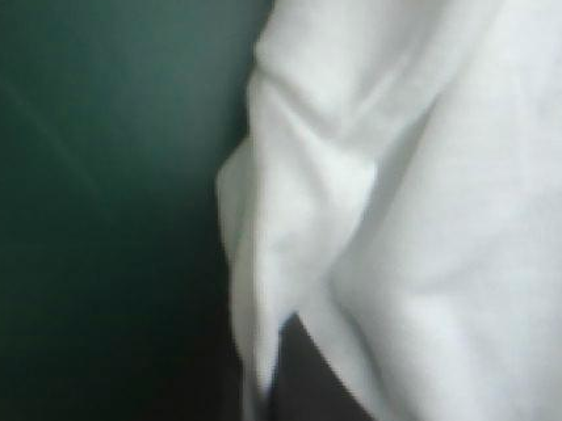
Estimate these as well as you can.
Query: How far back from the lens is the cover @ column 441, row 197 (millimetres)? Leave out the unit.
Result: 127
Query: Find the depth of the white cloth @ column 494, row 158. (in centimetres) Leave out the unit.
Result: 13.1
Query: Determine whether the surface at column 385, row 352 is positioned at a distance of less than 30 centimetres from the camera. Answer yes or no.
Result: yes
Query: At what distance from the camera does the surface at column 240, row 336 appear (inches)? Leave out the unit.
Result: 4.0
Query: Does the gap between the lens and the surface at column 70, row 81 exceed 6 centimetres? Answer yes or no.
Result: yes
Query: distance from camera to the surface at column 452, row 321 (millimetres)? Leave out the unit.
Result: 128
